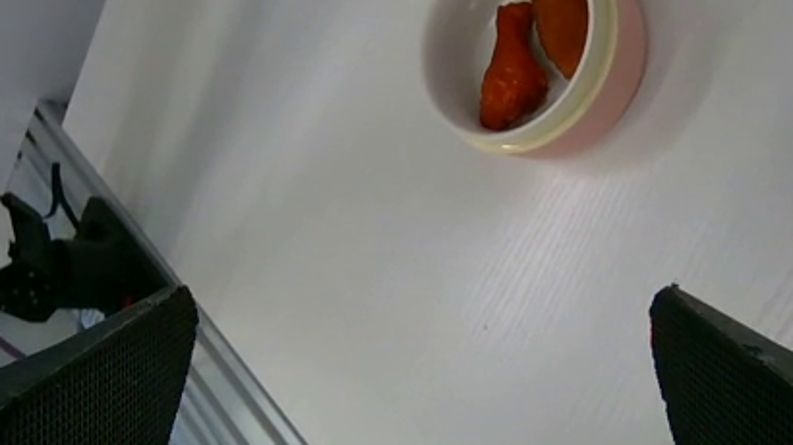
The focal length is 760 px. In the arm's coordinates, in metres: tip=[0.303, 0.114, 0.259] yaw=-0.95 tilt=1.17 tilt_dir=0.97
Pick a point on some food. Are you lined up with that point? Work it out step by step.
Food: at (511, 93)
Spot straight below the gripper: (769, 316)
Offset right in the image ~ -0.109 m
Offset up in the image ~ 0.115 m
Image right, in the arm's axes = (cos(yaw), sin(yaw)) = (cos(-0.95), sin(-0.95)) = (0.582, -0.813)
Image up, in the arm's axes = (-sin(yaw), cos(yaw)) = (0.813, 0.582)
Move = offset right * image right + offset up * image up = -0.109 * (0.582, -0.813) + 0.115 * (0.813, 0.582) = (0.030, 0.156) m
Target = tip + move = (0.303, 0.114) + (0.030, 0.156) = (0.333, 0.270) m
Length of the move = sqrt(0.030**2 + 0.156**2) = 0.159 m
Lined up (within 0.02 m)? 0.159 >= 0.02, so no
